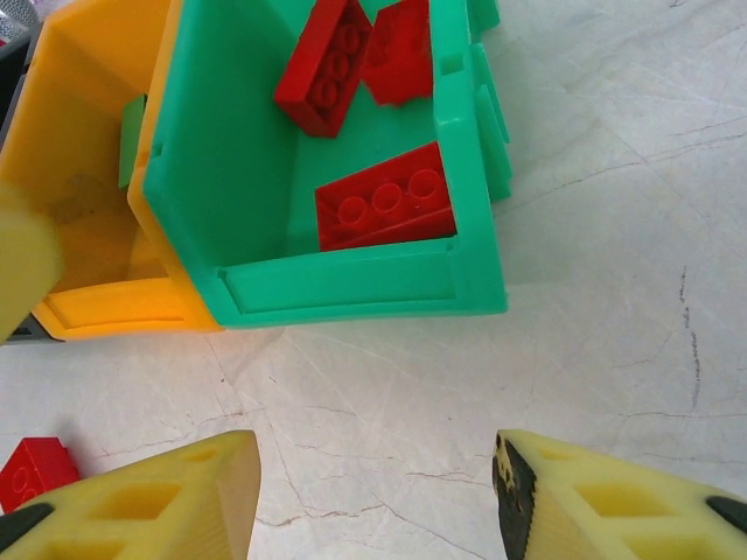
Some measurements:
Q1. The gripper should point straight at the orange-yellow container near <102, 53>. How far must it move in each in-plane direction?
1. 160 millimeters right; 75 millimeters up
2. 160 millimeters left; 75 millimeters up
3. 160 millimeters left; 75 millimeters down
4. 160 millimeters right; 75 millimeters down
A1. 2

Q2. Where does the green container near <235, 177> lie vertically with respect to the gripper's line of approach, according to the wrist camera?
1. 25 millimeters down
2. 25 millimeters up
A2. 2

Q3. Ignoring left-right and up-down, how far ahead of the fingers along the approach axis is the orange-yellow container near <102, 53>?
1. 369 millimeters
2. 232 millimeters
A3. 2

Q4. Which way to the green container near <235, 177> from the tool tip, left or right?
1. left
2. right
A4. 1

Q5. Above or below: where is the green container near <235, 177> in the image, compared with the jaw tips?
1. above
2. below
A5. 1

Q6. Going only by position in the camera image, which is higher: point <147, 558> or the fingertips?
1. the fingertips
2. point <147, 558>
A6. 1

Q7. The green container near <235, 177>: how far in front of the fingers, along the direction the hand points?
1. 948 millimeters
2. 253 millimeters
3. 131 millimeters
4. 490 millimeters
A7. 3

